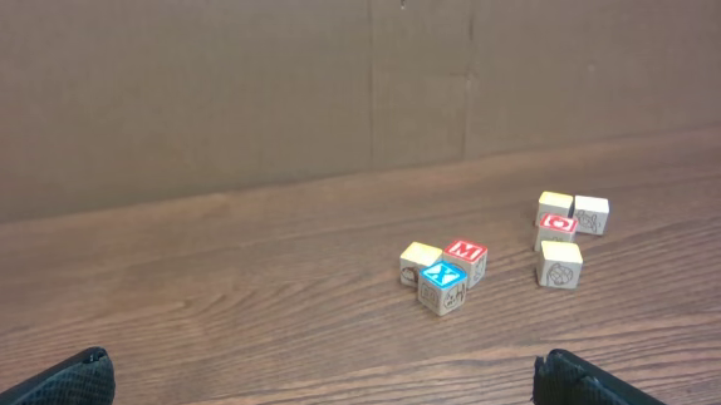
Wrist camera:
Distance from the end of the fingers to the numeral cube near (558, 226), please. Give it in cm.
about 38.1 cm
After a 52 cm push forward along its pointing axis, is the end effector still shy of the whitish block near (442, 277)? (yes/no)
no
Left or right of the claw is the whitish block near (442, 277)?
right
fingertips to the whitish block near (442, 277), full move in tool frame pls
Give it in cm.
right 10.3 cm, down 11.8 cm and forward 21.9 cm
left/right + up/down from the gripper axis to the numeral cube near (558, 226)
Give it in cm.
right 23.1 cm and down 10.1 cm
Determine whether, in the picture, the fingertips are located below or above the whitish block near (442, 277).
below
